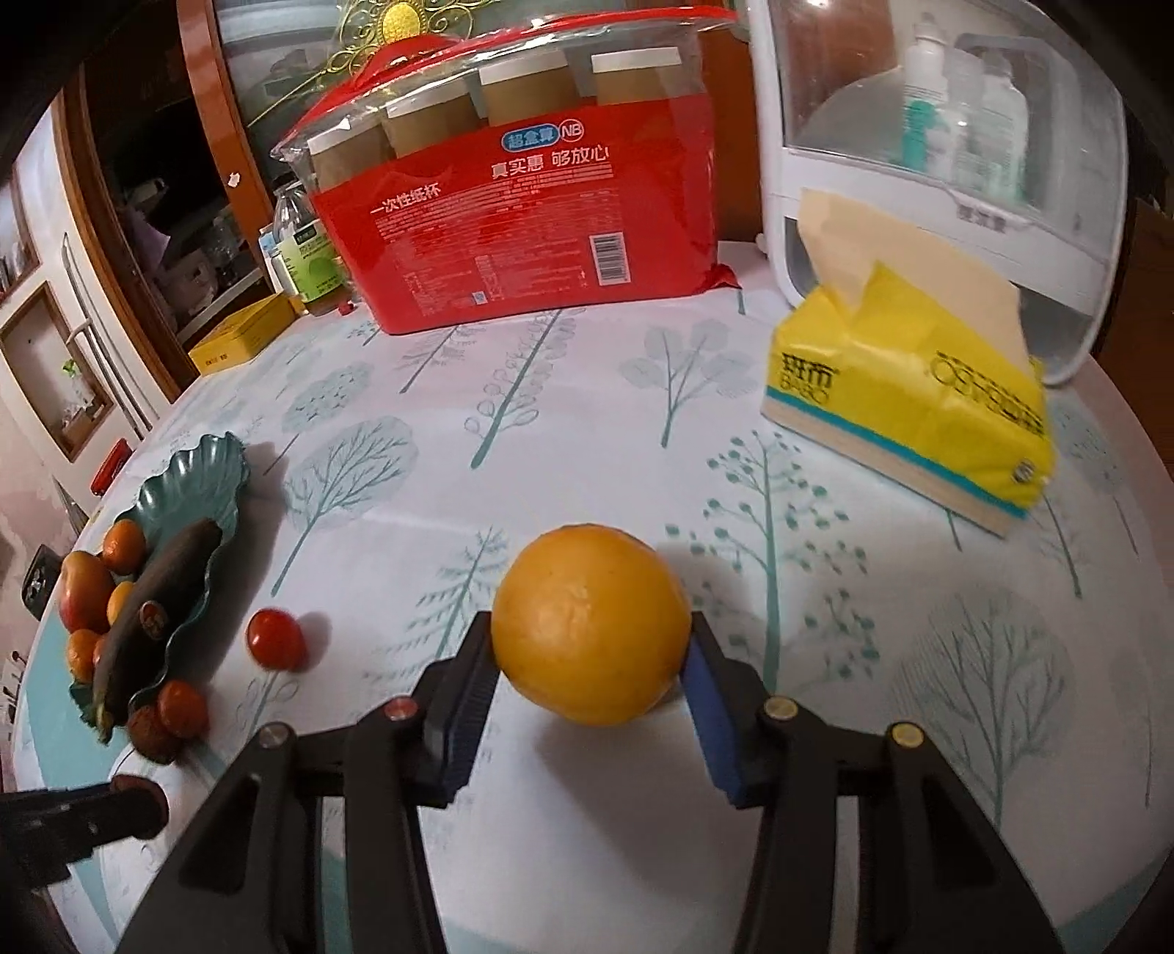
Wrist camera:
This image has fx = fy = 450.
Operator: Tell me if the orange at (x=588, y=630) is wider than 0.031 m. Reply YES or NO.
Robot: YES
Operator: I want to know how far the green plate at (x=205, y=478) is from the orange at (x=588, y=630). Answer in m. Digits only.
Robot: 0.332
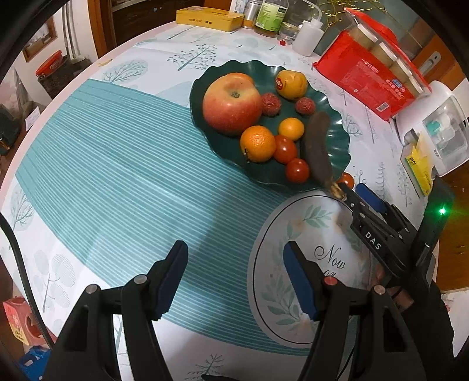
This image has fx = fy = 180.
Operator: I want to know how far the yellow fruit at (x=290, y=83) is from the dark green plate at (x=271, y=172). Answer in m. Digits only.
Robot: 0.149
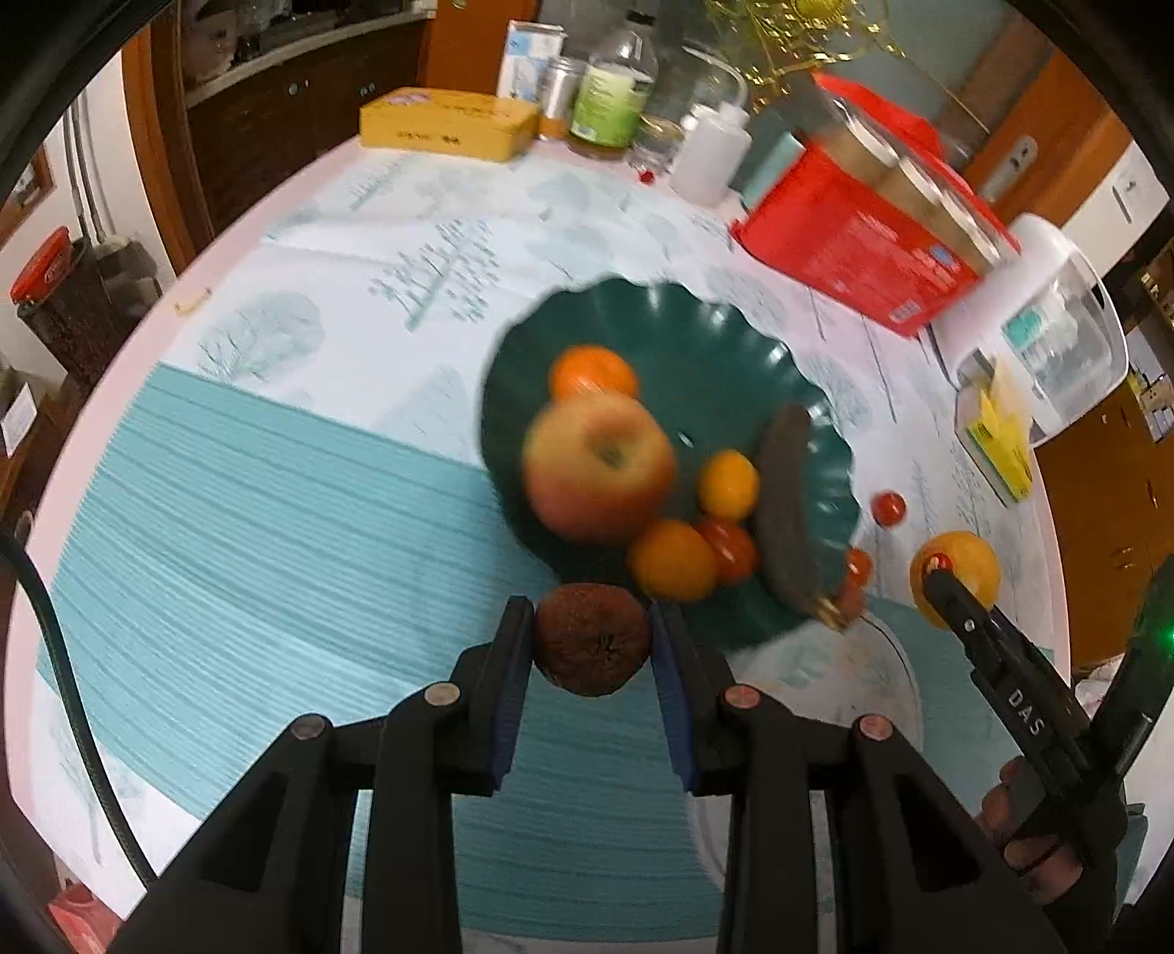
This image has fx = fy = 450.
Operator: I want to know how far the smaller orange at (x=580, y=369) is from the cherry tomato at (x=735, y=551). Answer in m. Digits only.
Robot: 0.120
